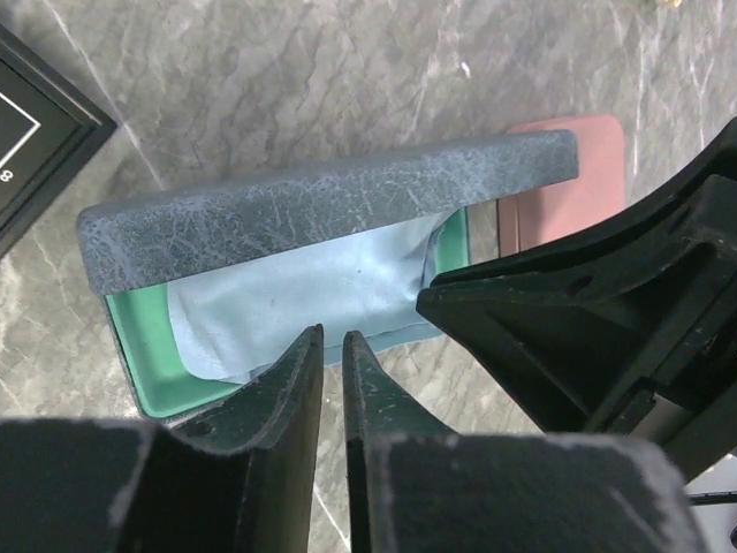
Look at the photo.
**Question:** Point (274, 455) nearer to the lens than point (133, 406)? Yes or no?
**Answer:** yes

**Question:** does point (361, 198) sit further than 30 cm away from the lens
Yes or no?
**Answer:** no

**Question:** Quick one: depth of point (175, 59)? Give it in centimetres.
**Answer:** 17.8

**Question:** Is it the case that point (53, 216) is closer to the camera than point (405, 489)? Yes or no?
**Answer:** no

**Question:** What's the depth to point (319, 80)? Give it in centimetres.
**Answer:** 20.8

